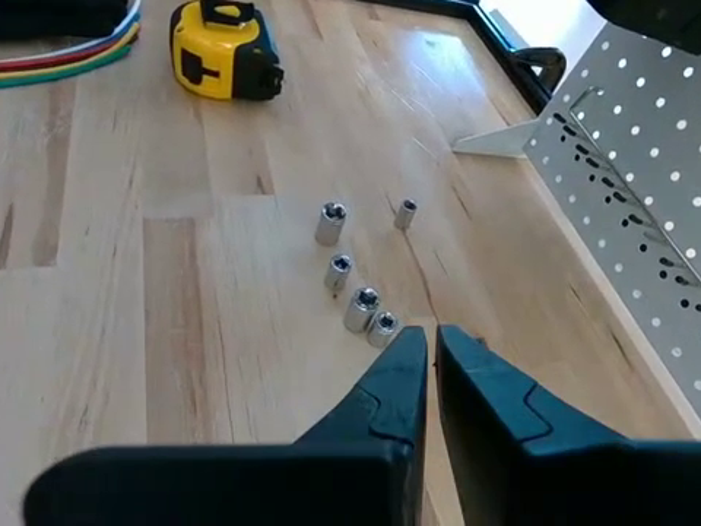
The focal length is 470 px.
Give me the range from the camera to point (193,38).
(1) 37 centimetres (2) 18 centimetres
(1)
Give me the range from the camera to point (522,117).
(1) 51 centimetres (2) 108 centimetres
(1)
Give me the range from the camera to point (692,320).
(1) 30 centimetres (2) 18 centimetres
(1)
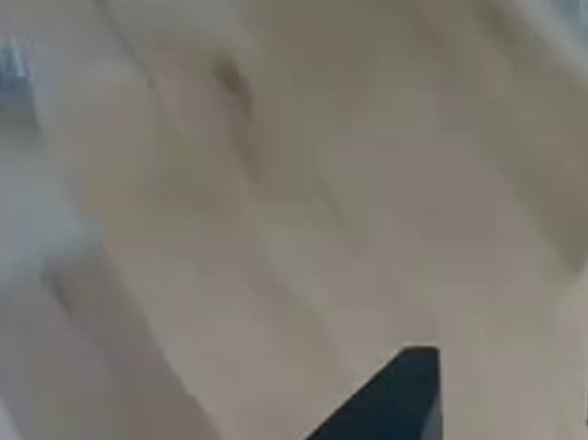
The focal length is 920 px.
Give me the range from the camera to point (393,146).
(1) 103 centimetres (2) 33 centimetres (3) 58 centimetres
(2)
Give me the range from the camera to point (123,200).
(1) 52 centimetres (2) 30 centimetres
(2)
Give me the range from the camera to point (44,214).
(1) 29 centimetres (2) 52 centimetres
(1)
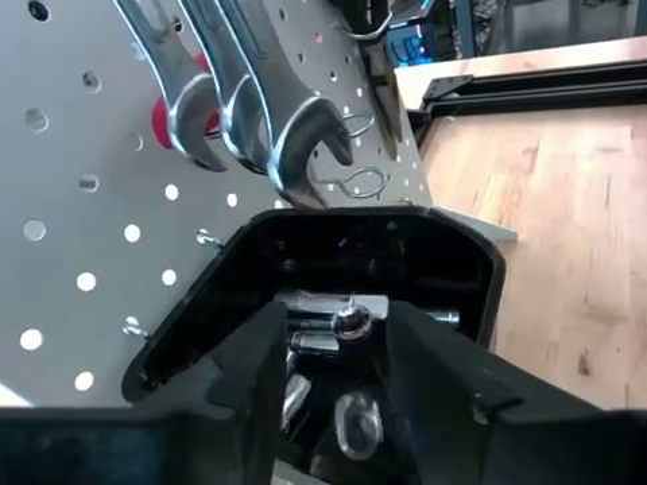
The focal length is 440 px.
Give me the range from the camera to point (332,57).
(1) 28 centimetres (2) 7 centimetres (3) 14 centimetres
(1)
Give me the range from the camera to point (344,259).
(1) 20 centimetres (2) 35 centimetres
(1)
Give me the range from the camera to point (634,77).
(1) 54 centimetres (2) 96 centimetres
(1)
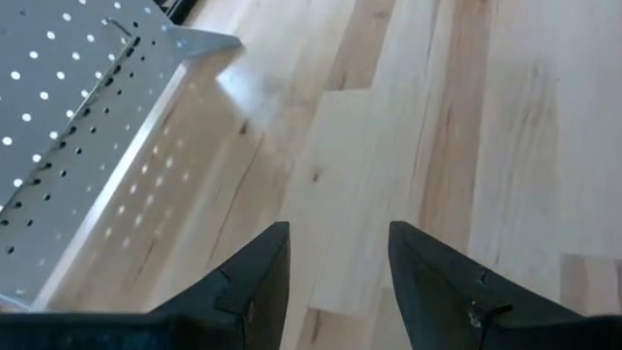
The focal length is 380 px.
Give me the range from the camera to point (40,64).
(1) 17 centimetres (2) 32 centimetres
(2)
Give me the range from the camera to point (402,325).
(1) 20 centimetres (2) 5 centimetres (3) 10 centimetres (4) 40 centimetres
(1)
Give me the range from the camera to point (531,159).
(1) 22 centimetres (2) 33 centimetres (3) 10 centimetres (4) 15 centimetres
(1)
